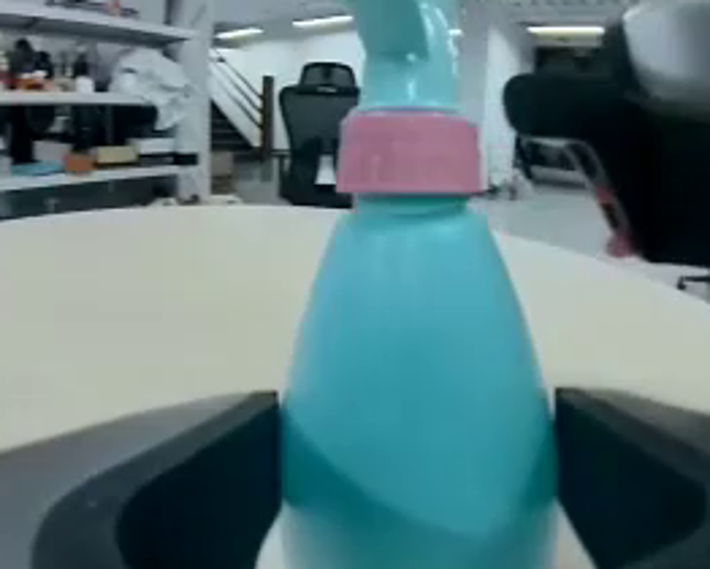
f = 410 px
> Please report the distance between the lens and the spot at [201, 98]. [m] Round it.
2.42 m from the camera.
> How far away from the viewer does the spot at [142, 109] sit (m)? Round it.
The depth is 2.14 m.
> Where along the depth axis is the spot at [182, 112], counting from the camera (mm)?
Estimated at 2260 mm.
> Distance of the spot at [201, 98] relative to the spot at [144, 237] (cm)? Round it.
I get 232 cm.
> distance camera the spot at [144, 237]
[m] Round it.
It's roughly 0.53 m from the lens.
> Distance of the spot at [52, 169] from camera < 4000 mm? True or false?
true
